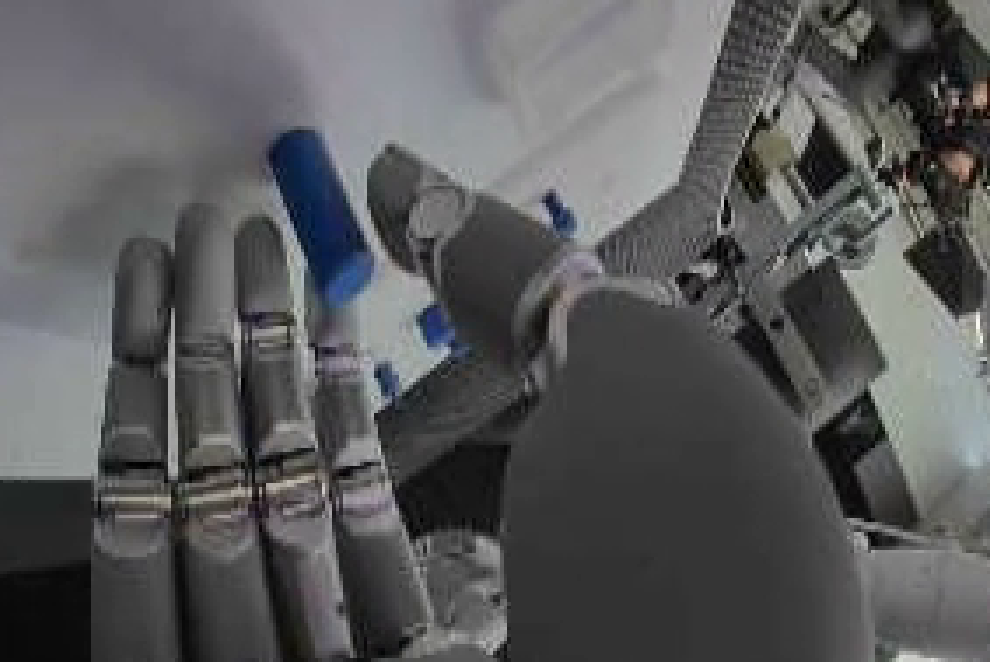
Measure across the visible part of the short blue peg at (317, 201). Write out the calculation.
True size: about 4.3 cm
Edges: (291, 130), (353, 297)
Apparent size = sqrt((353 - 291)^2 + (297 - 130)^2) = 178 px
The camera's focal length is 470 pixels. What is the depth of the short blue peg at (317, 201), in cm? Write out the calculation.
Depth = focal length * true size / apparent size = 470 * 4.3 / 178 = 11.4 cm
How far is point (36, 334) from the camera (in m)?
0.116
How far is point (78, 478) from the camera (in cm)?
20.3
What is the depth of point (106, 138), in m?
0.089
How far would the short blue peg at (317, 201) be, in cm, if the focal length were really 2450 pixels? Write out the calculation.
Depth = focal length * true size / apparent size = 2450 * 4.3 / 178 = 59.2 cm
